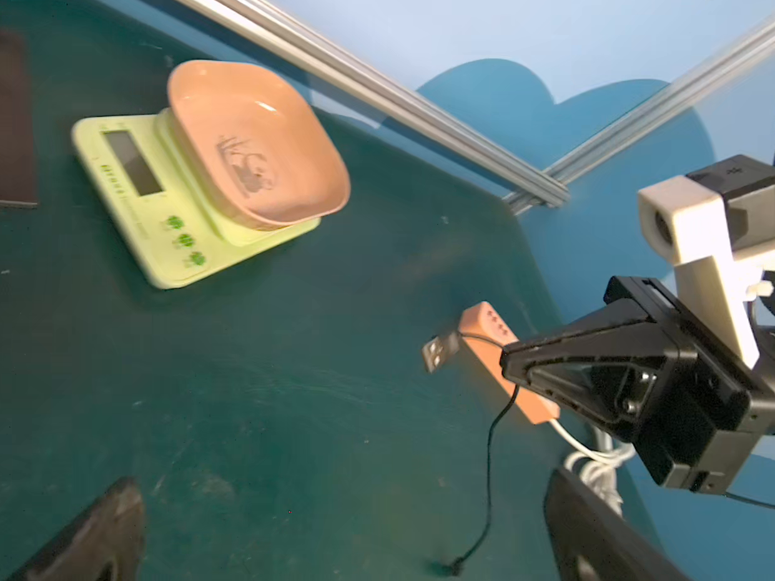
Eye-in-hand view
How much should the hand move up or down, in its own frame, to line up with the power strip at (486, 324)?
The up/down offset of the power strip at (486, 324) from the tool axis, in gripper coordinates, is 21.9 cm down.
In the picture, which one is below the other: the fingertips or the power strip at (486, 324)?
In the picture, the fingertips are below the power strip at (486, 324).
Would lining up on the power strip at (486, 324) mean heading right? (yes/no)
Yes
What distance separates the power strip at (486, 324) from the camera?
The distance from the camera to the power strip at (486, 324) is 49.1 cm.
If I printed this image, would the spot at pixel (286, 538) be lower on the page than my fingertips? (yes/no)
Yes.
